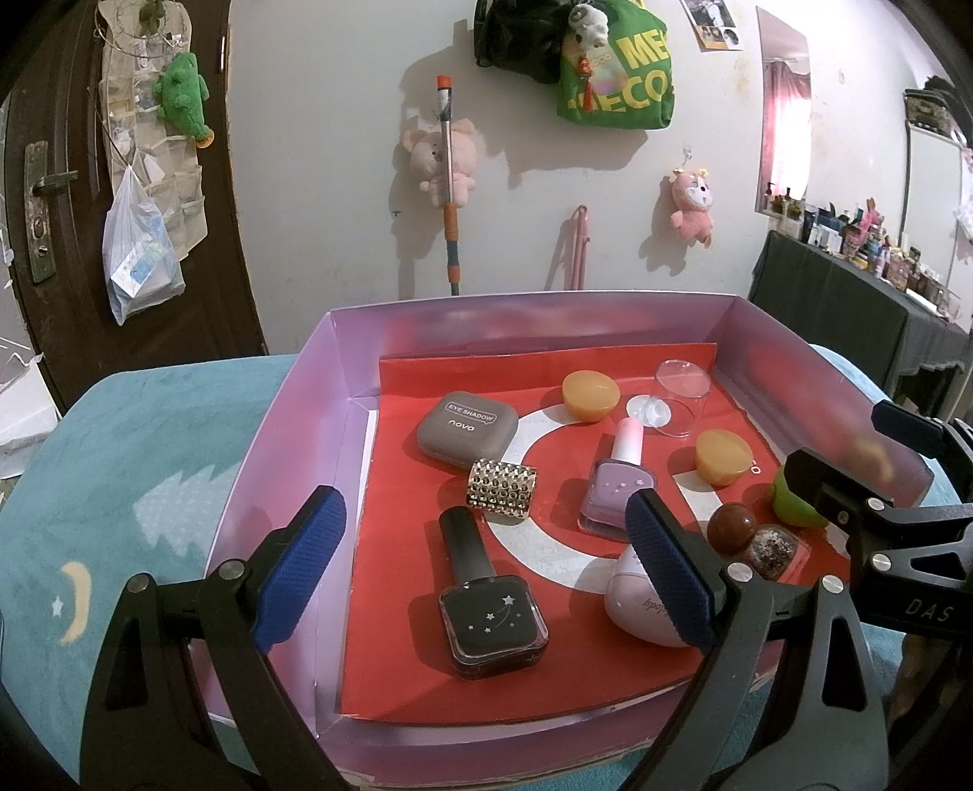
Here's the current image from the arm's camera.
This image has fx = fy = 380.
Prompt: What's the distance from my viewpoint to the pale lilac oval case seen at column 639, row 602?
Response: 11.2 centimetres

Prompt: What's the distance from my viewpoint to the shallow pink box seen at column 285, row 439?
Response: 14.4 centimetres

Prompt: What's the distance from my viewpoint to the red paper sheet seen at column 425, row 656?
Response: 11.6 centimetres

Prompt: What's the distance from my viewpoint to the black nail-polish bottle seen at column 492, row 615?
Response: 11.2 centimetres

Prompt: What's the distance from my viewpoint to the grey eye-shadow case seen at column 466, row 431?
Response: 19.8 centimetres

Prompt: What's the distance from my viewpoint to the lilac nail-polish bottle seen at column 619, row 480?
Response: 16.7 centimetres

